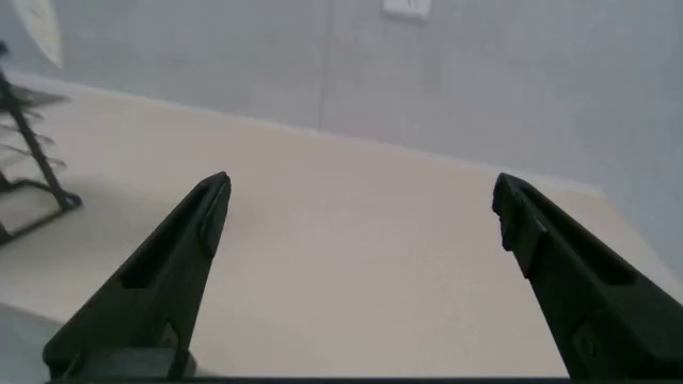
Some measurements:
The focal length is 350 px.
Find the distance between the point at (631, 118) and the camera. about 65.7 cm
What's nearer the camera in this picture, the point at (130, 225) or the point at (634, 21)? the point at (130, 225)
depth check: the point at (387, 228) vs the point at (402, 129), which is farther the point at (402, 129)
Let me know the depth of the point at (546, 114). about 68.9 cm
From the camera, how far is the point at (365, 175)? about 60.9 cm
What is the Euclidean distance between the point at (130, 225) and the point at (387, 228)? about 34.9 cm
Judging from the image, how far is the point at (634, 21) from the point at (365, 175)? about 51.8 cm
